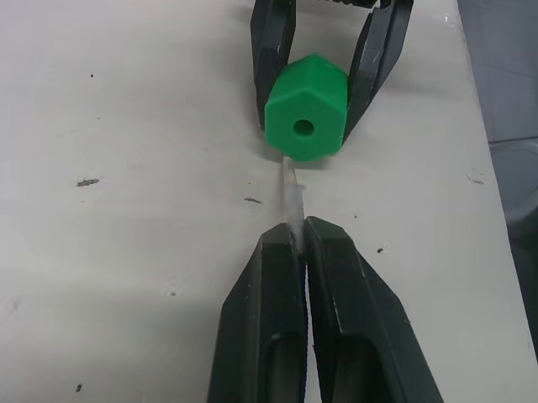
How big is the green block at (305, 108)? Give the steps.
Actual size ≈ 3.7 cm
Endpoints: (305, 57), (305, 160)
Size in the image = 160 - 57 = 103 px
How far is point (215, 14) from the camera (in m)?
0.17
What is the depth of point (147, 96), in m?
0.14
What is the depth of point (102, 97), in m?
0.14
